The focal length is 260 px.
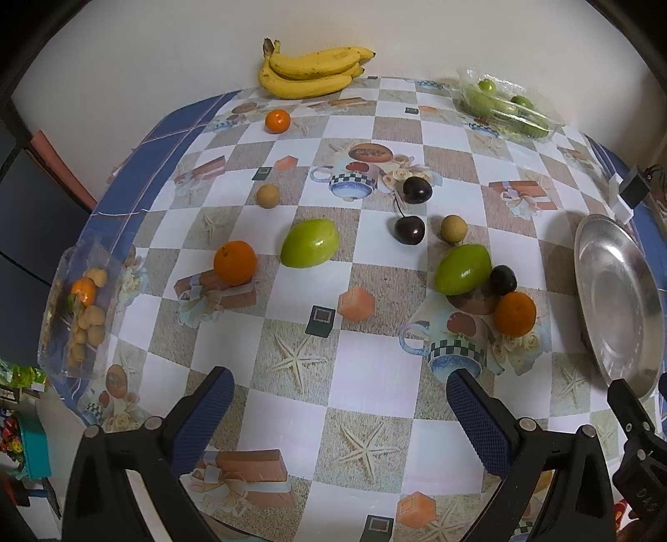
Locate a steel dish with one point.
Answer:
(617,304)

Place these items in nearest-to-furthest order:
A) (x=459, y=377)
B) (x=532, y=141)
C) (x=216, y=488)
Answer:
(x=459, y=377) < (x=216, y=488) < (x=532, y=141)

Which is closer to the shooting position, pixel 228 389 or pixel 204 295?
pixel 228 389

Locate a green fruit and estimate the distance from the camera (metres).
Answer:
(310, 243), 0.199 metres

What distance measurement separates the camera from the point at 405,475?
15.3cm

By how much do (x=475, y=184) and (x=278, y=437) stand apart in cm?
32.1

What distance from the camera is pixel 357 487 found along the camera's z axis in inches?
6.02

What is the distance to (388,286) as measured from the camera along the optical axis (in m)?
0.212

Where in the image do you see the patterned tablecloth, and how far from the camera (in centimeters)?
[375,375], 18.6 centimeters

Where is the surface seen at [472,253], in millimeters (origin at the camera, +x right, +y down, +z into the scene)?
(107, -32, 182)

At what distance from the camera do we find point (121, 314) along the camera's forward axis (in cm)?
23.4

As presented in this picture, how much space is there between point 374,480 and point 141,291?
313 millimetres

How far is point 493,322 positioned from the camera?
0.189 meters

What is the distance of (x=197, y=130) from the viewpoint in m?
0.365

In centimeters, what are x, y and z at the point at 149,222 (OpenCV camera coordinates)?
(-27.0, -10.1, 28.3)

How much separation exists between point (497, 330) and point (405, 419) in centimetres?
10.7

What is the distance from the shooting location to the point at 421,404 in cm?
17.4

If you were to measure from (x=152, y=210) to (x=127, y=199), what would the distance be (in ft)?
0.379

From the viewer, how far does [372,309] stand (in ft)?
0.673

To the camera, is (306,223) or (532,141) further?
(532,141)
